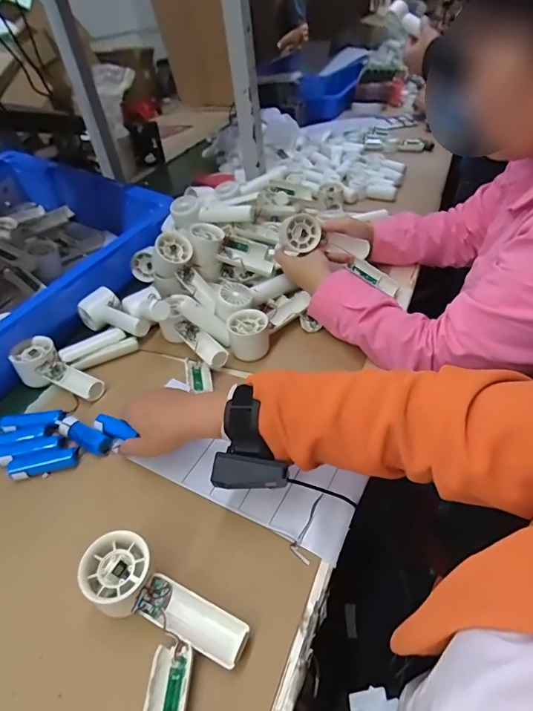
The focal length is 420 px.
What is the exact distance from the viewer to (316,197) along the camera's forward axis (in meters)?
0.943

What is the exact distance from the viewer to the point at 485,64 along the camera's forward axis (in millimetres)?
433

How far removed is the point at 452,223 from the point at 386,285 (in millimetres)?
184

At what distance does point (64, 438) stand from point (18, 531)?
10.8 centimetres

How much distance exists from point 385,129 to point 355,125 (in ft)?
0.382

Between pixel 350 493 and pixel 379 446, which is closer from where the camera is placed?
pixel 379 446

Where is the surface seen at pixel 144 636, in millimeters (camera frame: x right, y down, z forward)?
(-104, 240, 359)

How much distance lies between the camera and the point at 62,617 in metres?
0.379

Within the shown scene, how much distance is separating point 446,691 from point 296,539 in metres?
0.204

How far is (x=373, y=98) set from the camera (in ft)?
5.261

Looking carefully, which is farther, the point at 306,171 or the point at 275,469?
the point at 306,171

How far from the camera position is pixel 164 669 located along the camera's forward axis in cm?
33.4

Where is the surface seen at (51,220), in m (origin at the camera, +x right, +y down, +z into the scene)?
(-0.449, -0.282, 0.877)

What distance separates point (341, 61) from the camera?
1940 mm

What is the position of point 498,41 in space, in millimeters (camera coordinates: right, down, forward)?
(228, -309, 413)

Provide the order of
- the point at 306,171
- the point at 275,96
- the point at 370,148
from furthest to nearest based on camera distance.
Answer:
1. the point at 275,96
2. the point at 370,148
3. the point at 306,171

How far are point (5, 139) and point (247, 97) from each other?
644mm

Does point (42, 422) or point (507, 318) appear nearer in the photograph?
point (507, 318)

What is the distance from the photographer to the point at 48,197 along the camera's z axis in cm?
91.7

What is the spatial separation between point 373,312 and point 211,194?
0.456 meters

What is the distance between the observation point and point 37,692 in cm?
34.2

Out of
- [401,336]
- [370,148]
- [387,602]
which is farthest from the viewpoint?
[370,148]

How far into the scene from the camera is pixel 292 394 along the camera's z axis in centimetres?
37.4
